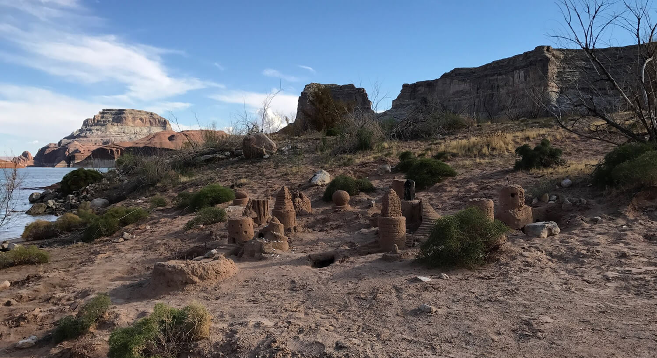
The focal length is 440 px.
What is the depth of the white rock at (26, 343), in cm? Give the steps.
Edges: (15, 347), (38, 338)
Real size ≈ 28.1 cm
Size in the image = √((38 - 15)² + (347 - 338)²) = 25 px
Distance = focal length × real size / size in the image = 440 × 28.1 / 25 = 494.6 cm
